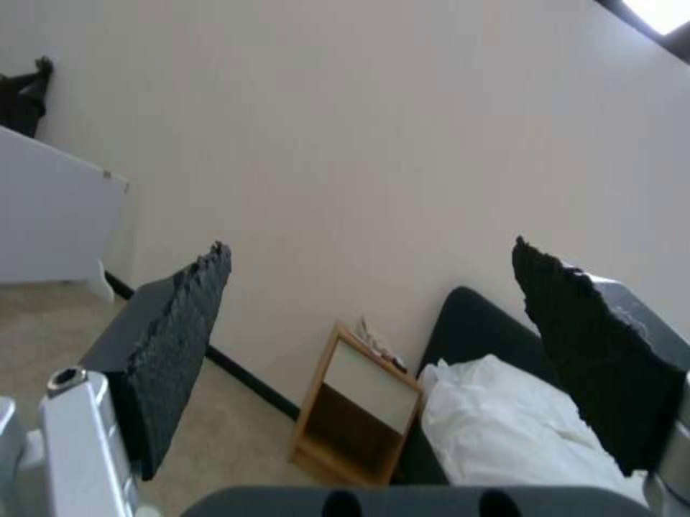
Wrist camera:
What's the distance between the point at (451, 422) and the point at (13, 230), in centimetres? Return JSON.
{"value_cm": 153.7}
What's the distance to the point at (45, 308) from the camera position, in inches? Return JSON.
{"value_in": 50.1}
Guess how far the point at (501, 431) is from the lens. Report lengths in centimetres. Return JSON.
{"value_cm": 93.1}
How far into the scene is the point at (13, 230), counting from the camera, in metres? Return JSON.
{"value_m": 1.183}
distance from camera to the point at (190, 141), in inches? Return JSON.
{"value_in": 69.0}
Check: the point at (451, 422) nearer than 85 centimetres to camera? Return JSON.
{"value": false}
